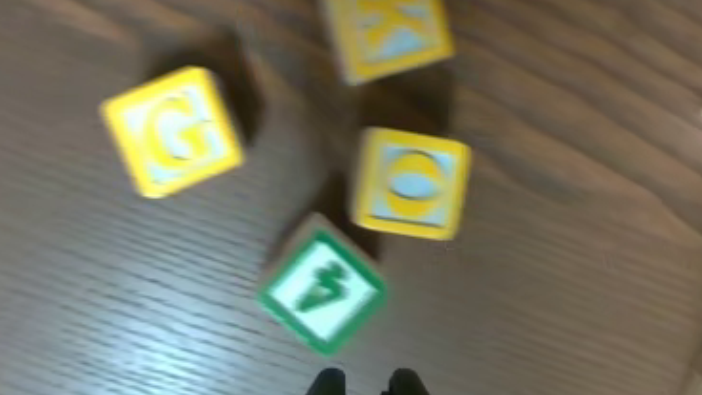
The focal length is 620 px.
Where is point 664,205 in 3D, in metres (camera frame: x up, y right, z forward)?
(-0.003, 0.115, 0.224)

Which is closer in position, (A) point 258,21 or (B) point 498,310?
(A) point 258,21

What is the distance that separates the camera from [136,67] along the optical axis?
0.202 meters

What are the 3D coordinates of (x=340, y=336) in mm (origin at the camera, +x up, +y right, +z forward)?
(-42, -3, 188)

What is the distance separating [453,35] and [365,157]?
5.7 centimetres

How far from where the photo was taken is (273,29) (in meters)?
0.204

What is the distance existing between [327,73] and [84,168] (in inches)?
3.38

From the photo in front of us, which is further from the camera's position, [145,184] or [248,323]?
[248,323]

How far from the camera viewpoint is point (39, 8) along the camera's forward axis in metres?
0.197

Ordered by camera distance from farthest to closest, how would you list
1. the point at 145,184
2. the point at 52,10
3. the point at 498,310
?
the point at 498,310, the point at 52,10, the point at 145,184

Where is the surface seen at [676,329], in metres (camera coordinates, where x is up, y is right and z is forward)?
(-0.050, 0.122, 0.231)

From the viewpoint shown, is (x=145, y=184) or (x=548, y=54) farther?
(x=548, y=54)

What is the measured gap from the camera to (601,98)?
0.712 feet

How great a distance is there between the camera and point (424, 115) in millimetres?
213

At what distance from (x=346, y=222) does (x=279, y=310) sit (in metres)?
0.043

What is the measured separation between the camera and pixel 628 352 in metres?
0.230

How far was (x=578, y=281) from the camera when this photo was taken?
22.5cm

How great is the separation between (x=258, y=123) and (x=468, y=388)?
121mm

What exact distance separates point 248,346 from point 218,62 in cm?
9.8

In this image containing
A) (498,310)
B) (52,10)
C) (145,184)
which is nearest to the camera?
(145,184)

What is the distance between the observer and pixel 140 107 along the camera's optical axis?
0.175m

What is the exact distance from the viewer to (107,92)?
20.2cm

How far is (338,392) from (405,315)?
0.138 metres
